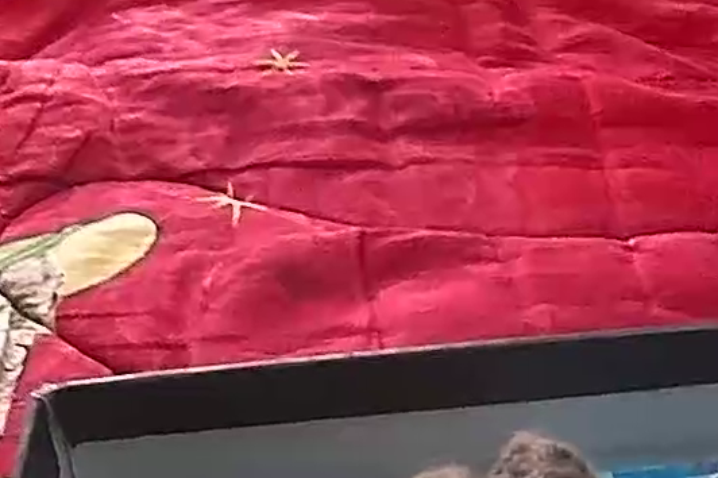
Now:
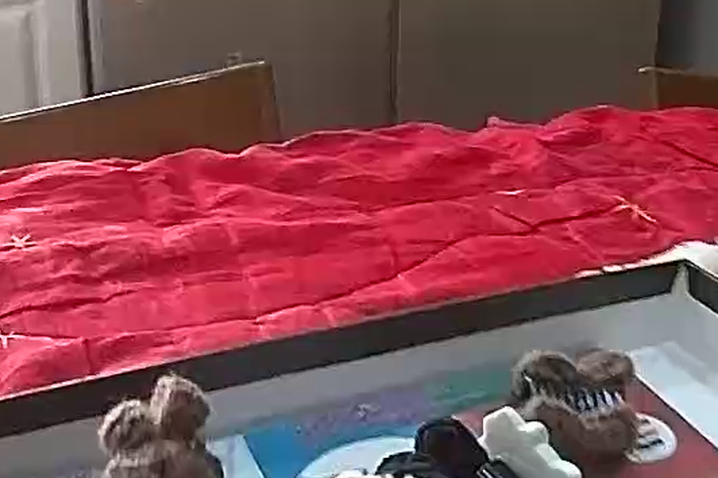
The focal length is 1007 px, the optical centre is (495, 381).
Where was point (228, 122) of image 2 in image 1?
out of view
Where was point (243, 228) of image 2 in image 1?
[607, 91]
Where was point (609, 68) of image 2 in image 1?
out of view
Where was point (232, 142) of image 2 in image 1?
out of view
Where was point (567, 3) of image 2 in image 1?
out of view
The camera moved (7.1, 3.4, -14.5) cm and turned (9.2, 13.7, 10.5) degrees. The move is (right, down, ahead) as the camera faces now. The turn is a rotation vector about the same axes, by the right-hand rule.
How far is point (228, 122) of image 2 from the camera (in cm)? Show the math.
In image 1: out of view, so can't triangulate
Estimated depth ~ 74.3 cm
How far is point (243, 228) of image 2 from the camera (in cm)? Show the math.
In image 1: (607, 91)
Lens distortion: too large to triangulate
Estimated depth ~ 50.3 cm
